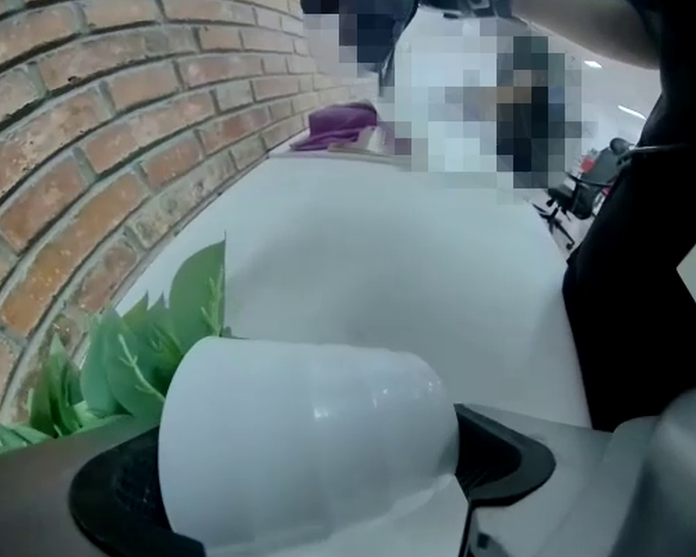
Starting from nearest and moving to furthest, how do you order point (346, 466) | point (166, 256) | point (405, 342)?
1. point (346, 466)
2. point (405, 342)
3. point (166, 256)

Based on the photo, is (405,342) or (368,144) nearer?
(405,342)

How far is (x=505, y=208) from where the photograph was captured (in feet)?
1.18

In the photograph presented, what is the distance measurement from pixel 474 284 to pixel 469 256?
0.05m

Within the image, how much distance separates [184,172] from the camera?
27.3cm

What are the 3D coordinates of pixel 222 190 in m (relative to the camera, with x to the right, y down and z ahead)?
(-0.242, -0.180, 0.367)

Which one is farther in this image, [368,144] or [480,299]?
[368,144]

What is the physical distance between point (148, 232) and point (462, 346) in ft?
1.37

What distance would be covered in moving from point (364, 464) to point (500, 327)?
0.21 meters

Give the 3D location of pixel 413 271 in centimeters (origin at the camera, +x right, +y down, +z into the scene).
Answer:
(7.6, -0.9, 24.3)

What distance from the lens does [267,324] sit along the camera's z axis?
19.0 centimetres

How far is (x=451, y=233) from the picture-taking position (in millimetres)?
293

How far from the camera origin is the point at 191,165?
0.28 metres

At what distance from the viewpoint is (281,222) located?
300mm

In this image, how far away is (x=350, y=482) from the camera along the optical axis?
0.170ft

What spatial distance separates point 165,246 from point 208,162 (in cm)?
17.0

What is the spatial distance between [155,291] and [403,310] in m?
0.30

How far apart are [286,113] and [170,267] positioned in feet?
1.77

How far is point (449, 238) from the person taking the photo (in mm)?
286

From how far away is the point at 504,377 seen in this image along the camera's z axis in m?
0.16

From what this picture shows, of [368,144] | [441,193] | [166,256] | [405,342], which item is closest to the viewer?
[405,342]

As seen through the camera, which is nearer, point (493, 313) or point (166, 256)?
point (493, 313)

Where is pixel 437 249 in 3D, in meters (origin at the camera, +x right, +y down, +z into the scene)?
(0.117, -0.040, 0.270)
